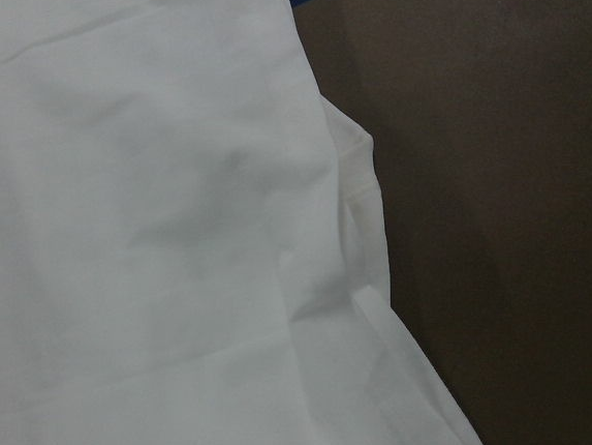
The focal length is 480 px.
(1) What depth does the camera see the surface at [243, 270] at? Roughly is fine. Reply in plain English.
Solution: The estimated depth of the surface at [243, 270] from the camera is 26 centimetres.
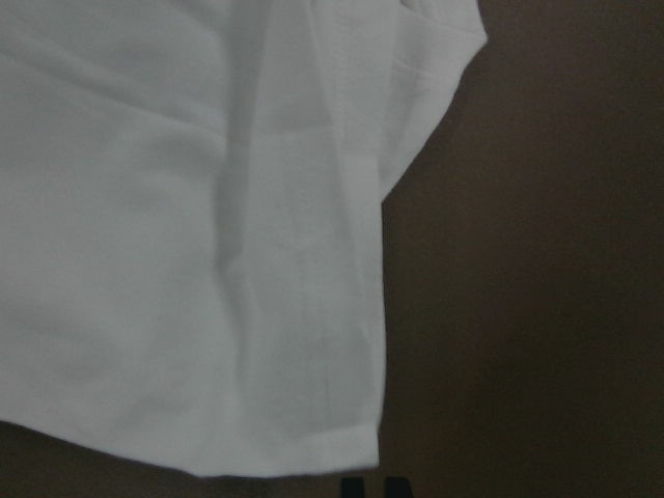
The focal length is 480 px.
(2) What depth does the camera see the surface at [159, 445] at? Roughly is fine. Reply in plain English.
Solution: The estimated depth of the surface at [159, 445] from the camera is 18 centimetres.
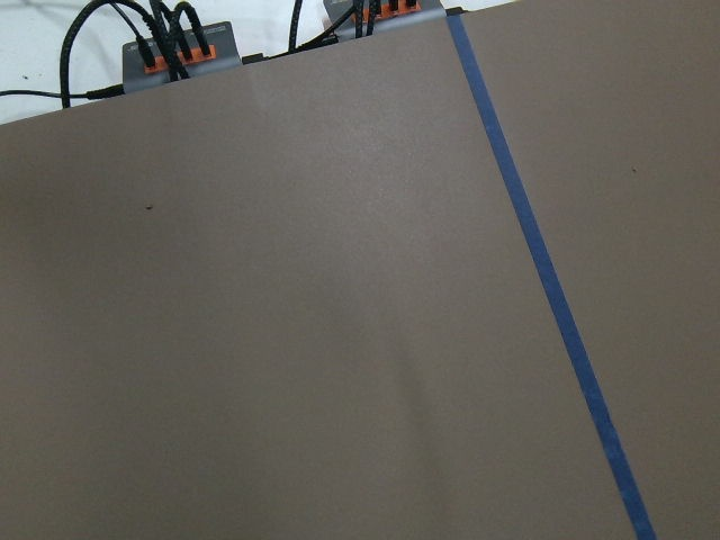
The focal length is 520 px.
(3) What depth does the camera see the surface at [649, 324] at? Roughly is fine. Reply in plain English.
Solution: The estimated depth of the surface at [649, 324] from the camera is 30 centimetres.
